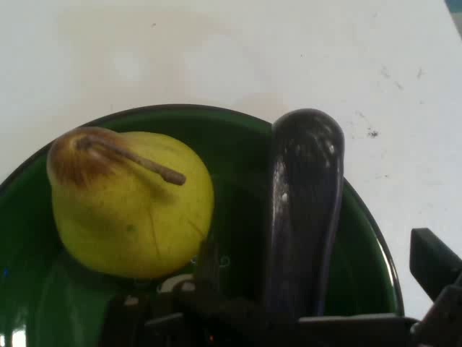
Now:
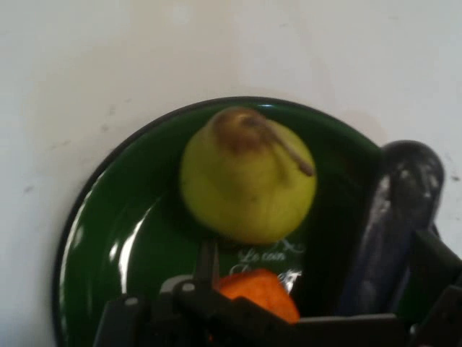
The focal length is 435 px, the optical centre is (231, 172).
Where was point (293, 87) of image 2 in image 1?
[176, 88]
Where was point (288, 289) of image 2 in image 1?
hidden
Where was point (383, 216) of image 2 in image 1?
[286, 202]
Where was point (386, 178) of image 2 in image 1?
[280, 159]
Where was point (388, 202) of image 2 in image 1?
[288, 185]
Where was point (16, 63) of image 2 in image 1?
out of view
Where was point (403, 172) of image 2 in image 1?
[297, 147]
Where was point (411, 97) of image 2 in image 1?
[305, 65]
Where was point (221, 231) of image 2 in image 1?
[117, 273]
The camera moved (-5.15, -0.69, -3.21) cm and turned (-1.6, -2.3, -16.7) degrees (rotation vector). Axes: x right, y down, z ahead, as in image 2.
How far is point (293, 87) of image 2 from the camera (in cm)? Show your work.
In image 1: (176, 88)
Lens distortion: small
Corrected for the turn = (176, 88) rotated by (1.6, 2.3, 16.7) degrees = (221, 66)
Parallax in x = 221 - 293 = -72 px
Pixels from centre = 221 - 231 = -10 px
Depth = (focal length · move right - pixels from centre · move ahead) / parallax = (435 · (-5.15) - (-10) · (-3.21)) / (-72) = (-2240.25 - 32.1) / (-72) = -2272.35 / (-72) = 31.6 cm
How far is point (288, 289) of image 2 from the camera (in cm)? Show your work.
In image 1: hidden, so can't triangulate
Estimated depth ≈ 27.3 cm
